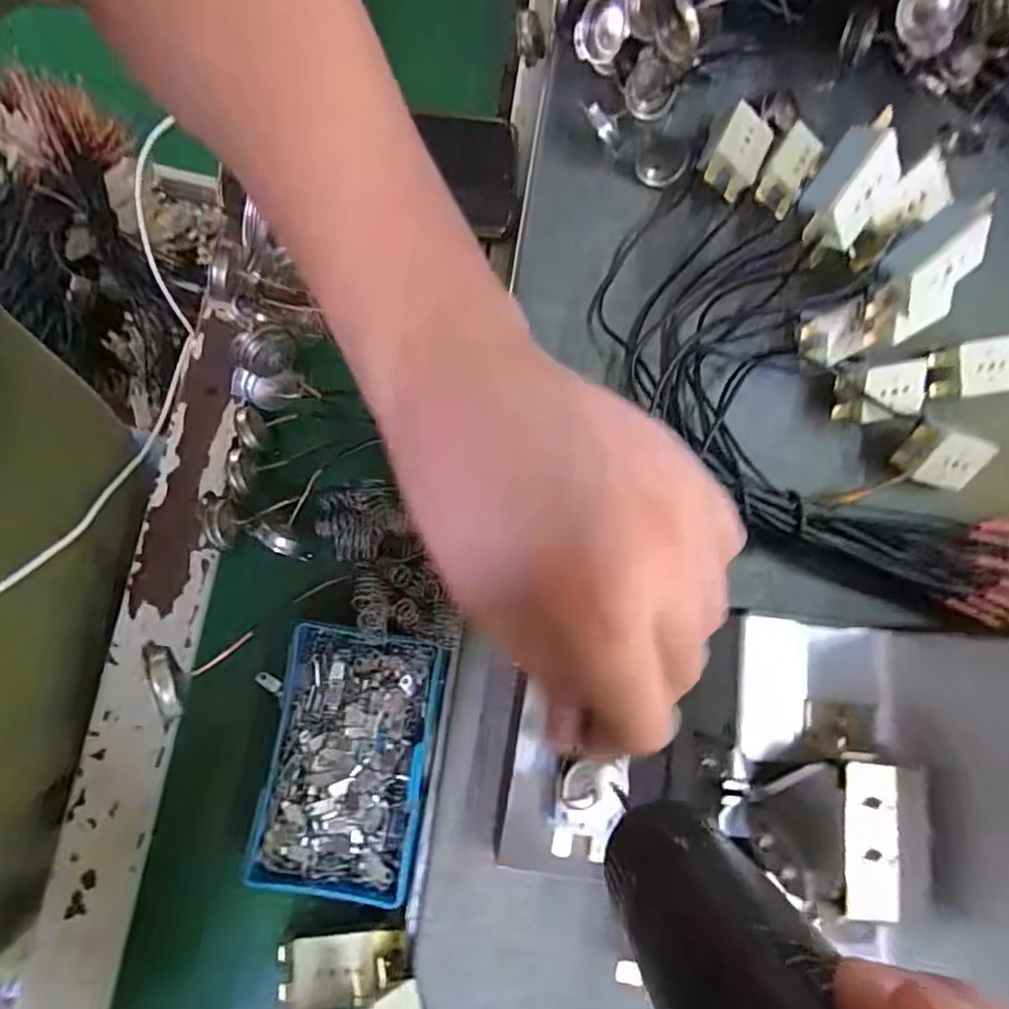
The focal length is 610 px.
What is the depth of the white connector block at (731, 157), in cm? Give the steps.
Edge pixels: (763, 119), (705, 182)
Real size ≈ 4.7 cm
Apparent size = √((763 - 705)² + (182 - 119)²) = 86 px
Distance from the camera = focal length × real size / apparent size = 610 × 4.7 / 86 = 33.3 cm
